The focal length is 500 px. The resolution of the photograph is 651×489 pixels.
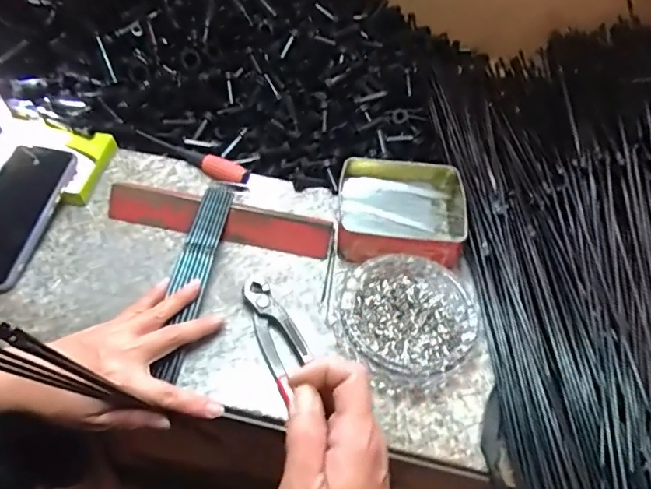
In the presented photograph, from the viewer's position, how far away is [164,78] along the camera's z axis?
593mm

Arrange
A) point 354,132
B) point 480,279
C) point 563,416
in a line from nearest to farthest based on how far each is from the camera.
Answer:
point 563,416 → point 480,279 → point 354,132

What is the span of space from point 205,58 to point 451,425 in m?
0.504

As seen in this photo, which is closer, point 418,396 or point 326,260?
point 418,396

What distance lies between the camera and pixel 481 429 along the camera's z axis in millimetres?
418

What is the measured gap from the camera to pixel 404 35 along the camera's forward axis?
70.3cm

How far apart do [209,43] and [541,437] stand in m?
0.553

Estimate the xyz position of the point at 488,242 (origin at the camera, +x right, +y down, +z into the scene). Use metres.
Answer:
(0.160, -0.002, 0.501)

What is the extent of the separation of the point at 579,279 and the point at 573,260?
0.072 feet

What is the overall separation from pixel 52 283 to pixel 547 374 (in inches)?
18.04

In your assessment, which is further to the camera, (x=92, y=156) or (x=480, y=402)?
(x=92, y=156)

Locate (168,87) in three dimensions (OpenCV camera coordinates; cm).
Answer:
(-18.9, -18.8, 58.6)

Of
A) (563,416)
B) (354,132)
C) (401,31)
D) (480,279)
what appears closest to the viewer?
(563,416)

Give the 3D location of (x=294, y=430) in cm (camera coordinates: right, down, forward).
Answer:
(-1.6, 9.7, 25.8)

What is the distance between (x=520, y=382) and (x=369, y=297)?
0.147 m

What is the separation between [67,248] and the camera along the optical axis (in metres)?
0.489

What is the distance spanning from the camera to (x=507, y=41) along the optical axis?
2.558 ft

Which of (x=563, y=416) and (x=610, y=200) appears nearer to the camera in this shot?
(x=563, y=416)

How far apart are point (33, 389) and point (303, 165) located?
346 mm

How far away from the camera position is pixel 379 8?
0.708 meters

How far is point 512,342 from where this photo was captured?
18.01 inches

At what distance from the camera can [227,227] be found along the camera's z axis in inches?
19.76

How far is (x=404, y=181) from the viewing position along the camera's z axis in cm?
55.4
